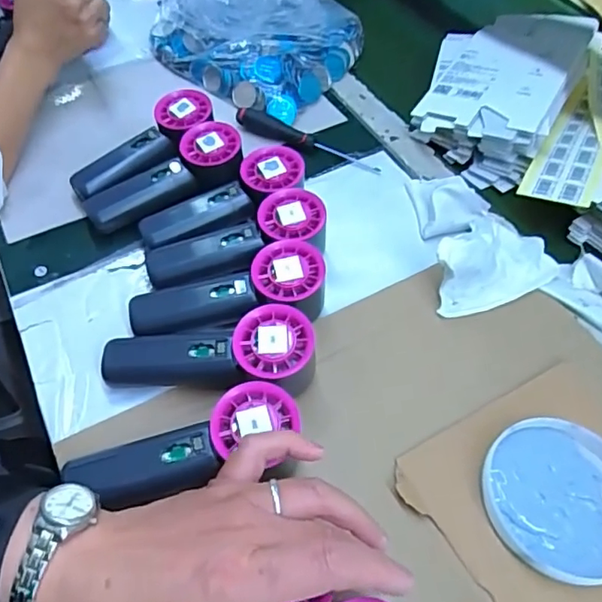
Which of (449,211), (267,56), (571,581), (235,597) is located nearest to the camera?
(235,597)

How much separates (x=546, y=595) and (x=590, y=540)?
0.05 metres

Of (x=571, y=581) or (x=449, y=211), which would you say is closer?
(x=571, y=581)

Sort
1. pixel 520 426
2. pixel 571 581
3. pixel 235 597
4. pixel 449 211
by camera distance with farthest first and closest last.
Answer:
pixel 449 211 > pixel 520 426 > pixel 571 581 > pixel 235 597

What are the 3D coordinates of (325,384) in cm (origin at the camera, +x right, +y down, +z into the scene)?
(1.8, 6.3, 42.8)

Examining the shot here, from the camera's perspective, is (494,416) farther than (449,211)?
No

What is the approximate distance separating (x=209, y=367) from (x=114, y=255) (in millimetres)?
162

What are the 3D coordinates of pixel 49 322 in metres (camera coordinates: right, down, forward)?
(-0.209, 0.018, 0.444)

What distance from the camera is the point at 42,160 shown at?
56.4 cm

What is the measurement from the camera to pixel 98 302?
0.46 metres

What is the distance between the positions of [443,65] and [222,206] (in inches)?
13.40

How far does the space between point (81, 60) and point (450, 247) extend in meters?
0.50

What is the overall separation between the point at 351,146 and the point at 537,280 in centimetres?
23.5

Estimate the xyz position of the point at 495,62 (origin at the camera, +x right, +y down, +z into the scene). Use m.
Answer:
(0.221, -0.273, 0.632)

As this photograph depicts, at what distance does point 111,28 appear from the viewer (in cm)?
70.7

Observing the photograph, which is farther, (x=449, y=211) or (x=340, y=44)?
(x=340, y=44)

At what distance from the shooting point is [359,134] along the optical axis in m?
0.60

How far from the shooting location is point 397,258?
0.51 m

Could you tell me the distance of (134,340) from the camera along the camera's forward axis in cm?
40.5

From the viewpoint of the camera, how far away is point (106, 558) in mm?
263

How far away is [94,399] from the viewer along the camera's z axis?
40.9 cm

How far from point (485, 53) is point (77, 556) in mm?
647

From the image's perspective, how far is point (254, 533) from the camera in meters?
0.27
